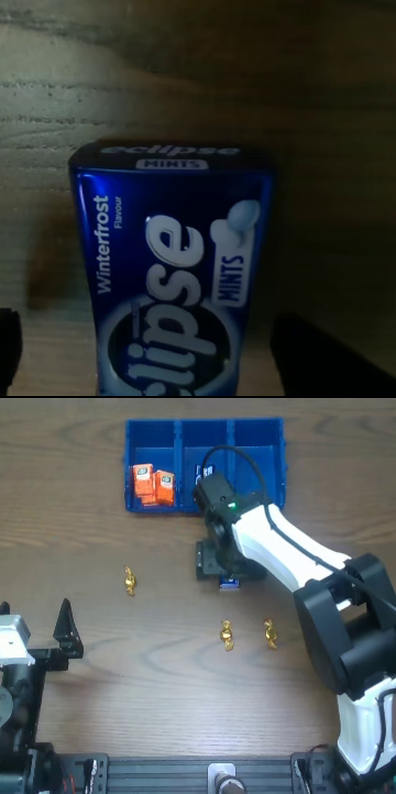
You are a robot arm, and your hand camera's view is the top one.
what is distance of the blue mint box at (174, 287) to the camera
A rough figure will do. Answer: Somewhere near 7 centimeters.
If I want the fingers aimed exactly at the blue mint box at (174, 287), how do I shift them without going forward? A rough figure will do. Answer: That's 0 centimeters to the right and 2 centimeters up.
